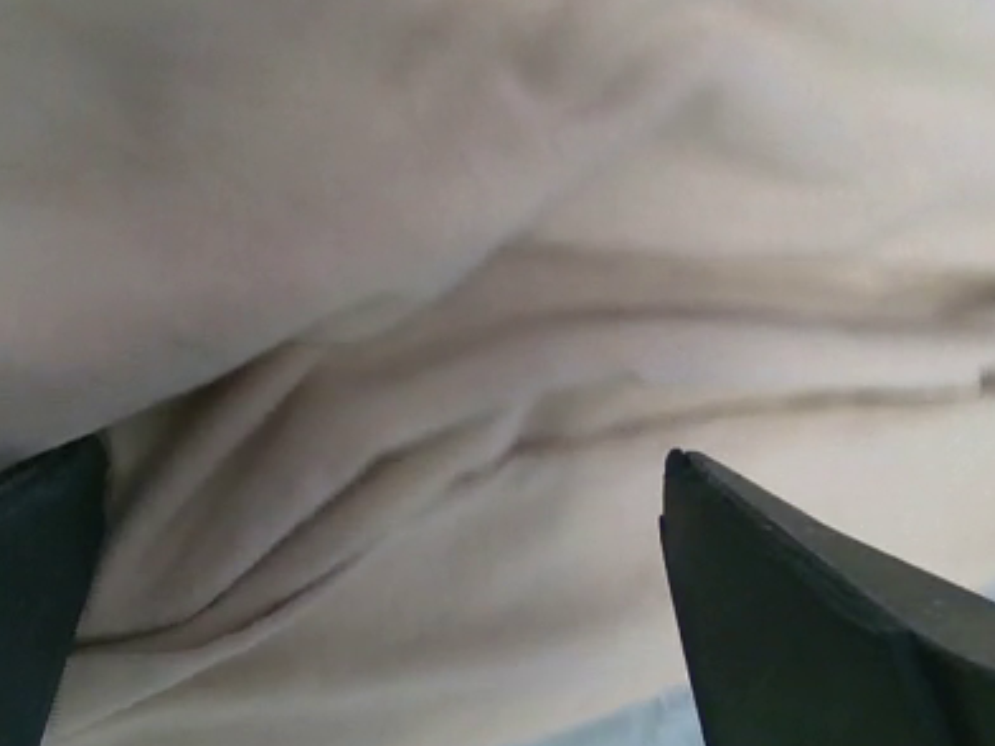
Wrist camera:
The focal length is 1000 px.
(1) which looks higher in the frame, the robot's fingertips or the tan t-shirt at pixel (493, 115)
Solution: the tan t-shirt at pixel (493, 115)
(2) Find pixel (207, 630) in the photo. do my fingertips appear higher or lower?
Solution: higher
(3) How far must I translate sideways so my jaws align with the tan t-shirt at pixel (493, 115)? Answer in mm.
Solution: right by 19 mm
